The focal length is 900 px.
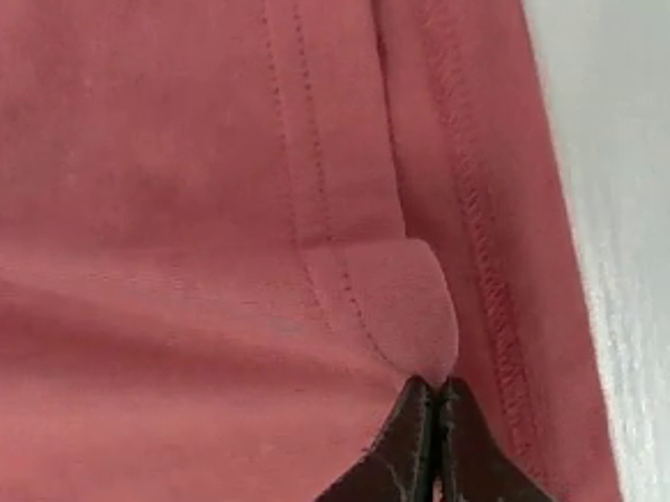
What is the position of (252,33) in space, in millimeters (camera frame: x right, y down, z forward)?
(-15, -40, 170)

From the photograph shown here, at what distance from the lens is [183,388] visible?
181 millimetres

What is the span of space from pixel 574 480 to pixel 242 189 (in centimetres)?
8.8

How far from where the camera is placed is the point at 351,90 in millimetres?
170

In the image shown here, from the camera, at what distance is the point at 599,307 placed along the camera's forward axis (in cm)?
17.5

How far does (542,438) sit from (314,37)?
0.293 ft

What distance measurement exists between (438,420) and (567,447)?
63 millimetres

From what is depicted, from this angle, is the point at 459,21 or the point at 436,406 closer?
the point at 436,406

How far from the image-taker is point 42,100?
175 millimetres

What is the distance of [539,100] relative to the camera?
0.169 m

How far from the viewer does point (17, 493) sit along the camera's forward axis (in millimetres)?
191

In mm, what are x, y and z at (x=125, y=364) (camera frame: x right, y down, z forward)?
(-40, 22, 181)

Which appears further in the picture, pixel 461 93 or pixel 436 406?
pixel 461 93

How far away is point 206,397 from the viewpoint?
0.593 ft

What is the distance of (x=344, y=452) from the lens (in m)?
0.180

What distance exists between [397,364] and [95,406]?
0.061 meters

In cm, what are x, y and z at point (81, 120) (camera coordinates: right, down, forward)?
(-4.7, -2.4, 17.6)

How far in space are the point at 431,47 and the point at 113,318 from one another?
3.14 inches

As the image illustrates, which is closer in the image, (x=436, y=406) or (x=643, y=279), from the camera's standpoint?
(x=436, y=406)

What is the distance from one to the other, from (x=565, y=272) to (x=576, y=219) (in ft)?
0.035

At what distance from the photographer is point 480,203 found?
0.563ft
